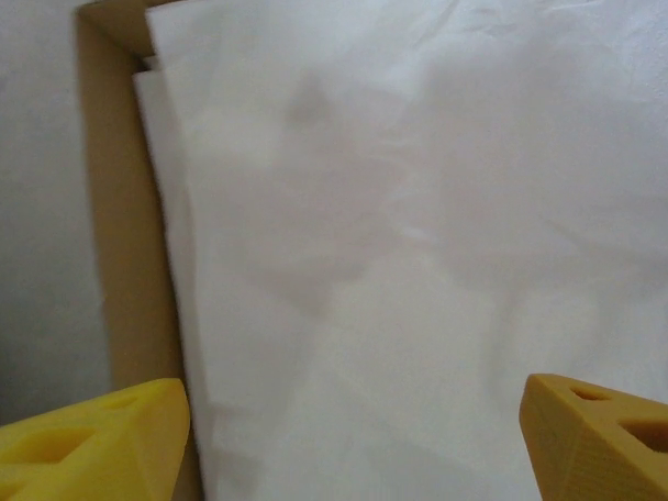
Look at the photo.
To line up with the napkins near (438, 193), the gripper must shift right.
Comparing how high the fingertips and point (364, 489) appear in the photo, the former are higher.
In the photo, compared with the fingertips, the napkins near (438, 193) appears higher.
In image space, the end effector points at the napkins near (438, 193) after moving up.
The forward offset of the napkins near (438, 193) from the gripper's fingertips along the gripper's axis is 0.073 meters.
